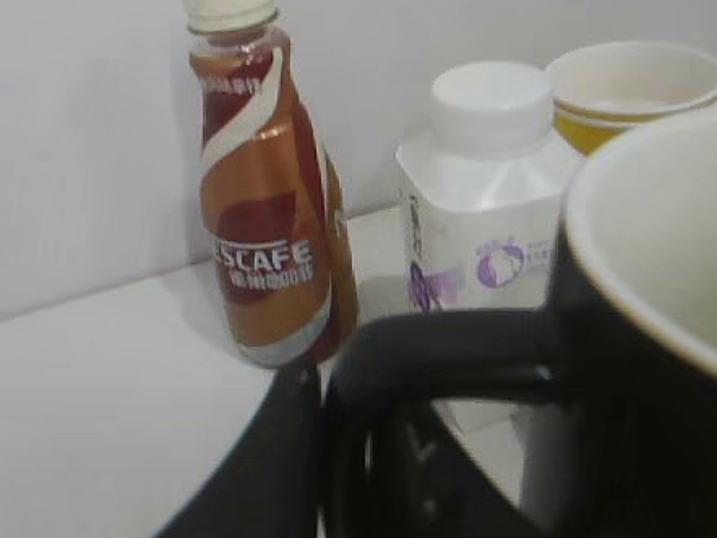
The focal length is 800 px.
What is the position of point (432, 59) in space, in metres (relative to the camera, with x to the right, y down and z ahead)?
(0.038, -0.108, 0.407)

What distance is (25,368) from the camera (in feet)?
1.16

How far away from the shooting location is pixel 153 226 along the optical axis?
0.39m

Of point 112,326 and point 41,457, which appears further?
point 112,326

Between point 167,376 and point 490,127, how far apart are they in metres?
0.18

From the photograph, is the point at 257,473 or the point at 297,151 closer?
the point at 257,473

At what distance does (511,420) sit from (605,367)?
221mm

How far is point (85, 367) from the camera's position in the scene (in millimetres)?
351

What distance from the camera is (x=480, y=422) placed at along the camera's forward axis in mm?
293

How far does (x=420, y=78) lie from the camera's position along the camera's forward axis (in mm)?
411

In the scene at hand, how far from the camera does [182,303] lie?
383 mm

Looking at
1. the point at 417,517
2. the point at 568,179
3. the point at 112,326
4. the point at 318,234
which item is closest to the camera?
the point at 417,517

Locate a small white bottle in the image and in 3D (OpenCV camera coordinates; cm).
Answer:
(480,198), at (3.9, -2.2, 25.4)

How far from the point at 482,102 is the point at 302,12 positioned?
149 millimetres

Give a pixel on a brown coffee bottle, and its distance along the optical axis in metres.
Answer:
[265, 198], 0.293 metres

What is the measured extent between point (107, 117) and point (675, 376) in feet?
1.05

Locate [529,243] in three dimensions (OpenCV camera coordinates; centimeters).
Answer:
(5.5, -0.8, 26.2)

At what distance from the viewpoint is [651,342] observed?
0.08 meters

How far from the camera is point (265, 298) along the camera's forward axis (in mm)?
314
